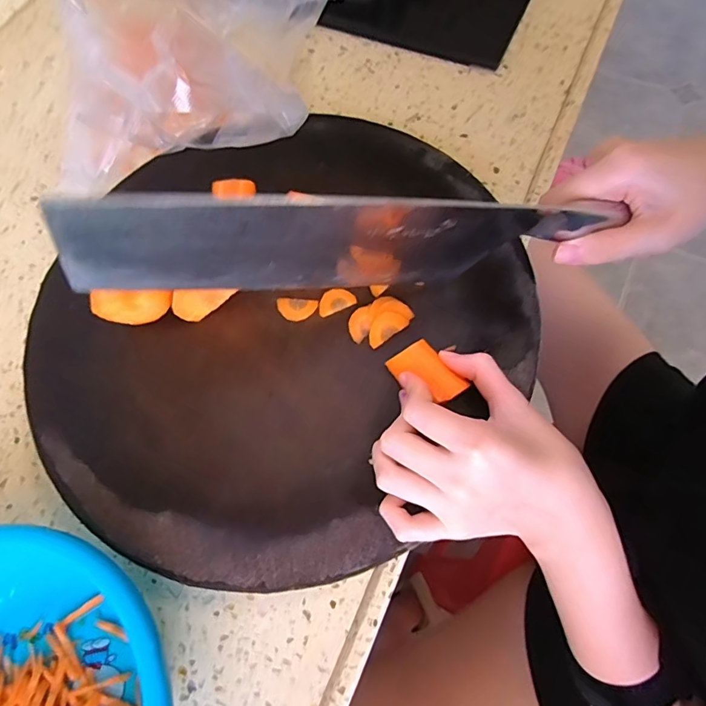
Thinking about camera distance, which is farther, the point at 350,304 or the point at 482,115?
the point at 482,115

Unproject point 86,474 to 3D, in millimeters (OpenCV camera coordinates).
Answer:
(-160, 73, 274)

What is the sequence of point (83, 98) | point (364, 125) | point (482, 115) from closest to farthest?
1. point (83, 98)
2. point (364, 125)
3. point (482, 115)

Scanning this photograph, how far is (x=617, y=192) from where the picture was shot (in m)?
0.24

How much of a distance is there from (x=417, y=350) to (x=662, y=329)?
1.20m

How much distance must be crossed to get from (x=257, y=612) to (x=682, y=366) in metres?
1.31

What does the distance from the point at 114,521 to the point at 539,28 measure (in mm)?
568

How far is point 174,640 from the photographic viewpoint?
27.8 cm

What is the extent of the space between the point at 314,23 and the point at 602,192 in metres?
0.37

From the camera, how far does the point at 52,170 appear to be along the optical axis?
1.361 feet

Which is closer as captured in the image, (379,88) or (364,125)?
(364,125)

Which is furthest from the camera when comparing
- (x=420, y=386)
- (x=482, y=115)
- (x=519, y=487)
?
(x=482, y=115)

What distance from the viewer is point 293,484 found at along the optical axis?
0.862ft

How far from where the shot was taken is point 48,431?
285 mm

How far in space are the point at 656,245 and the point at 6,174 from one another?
519 millimetres

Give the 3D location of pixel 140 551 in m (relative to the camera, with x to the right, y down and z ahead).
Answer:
(-0.119, 0.112, 0.257)

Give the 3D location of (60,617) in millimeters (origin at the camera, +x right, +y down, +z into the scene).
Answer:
(-180, 163, 282)

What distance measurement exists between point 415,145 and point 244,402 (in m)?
0.23

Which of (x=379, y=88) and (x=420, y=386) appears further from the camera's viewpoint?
(x=379, y=88)

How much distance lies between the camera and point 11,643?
278mm

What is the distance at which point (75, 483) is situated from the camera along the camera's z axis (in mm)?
272

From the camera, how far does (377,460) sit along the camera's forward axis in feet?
0.80

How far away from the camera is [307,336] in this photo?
0.30 meters
